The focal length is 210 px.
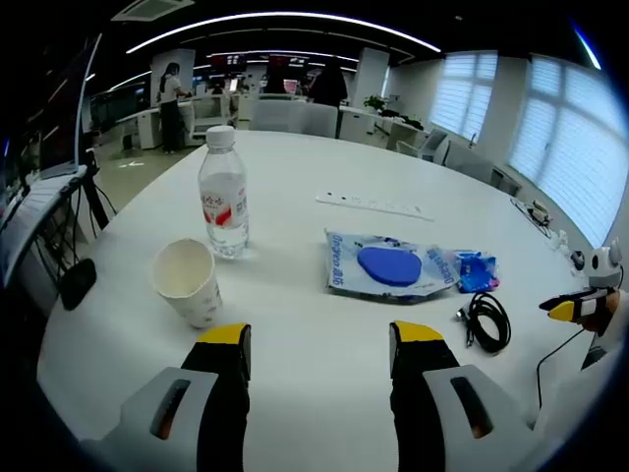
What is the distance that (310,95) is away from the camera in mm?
2193

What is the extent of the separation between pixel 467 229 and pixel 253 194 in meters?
0.552

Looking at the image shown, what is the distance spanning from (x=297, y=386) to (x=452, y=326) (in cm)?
22.9

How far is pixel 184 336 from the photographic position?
176 millimetres

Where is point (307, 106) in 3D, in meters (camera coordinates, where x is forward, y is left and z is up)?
(0.929, 0.069, 0.655)

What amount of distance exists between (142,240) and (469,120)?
394.5 cm

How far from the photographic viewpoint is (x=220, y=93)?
1.795 meters

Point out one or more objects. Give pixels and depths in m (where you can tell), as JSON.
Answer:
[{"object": "clear plastic bottle", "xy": [224, 191]}, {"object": "paper cup", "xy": [190, 281], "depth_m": 0.205}, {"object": "smooth white tabletop", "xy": [295, 186], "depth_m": 0.476}]

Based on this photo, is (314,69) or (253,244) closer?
(253,244)

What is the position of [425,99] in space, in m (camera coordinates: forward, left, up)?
(3.557, -2.379, 3.039)

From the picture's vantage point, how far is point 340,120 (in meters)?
2.732

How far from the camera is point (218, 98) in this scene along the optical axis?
5.873 feet

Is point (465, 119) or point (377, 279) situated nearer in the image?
point (377, 279)

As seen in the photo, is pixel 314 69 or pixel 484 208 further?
pixel 314 69

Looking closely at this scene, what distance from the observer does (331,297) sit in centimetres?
25.9

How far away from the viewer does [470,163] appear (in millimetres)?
1145

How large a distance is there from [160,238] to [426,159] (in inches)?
107.76

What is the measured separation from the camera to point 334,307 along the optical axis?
0.812 feet
